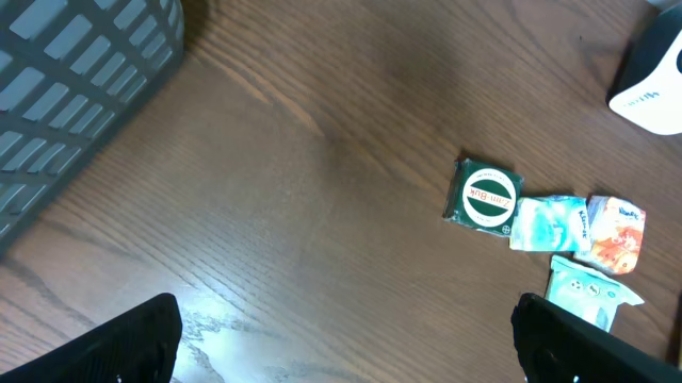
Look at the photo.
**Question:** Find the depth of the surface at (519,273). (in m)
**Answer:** I'd say 0.358 m.

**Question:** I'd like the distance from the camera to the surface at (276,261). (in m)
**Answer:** It's roughly 0.322 m from the lens.

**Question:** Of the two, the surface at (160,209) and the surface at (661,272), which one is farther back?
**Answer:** Probably the surface at (661,272).

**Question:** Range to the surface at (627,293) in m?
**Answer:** About 0.333 m from the camera.

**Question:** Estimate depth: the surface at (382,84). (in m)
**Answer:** 0.351 m from the camera.

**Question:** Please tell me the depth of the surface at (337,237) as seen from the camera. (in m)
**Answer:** Looks like 0.332 m.

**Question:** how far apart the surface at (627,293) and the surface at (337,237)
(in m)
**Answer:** It comes to 0.287 m.

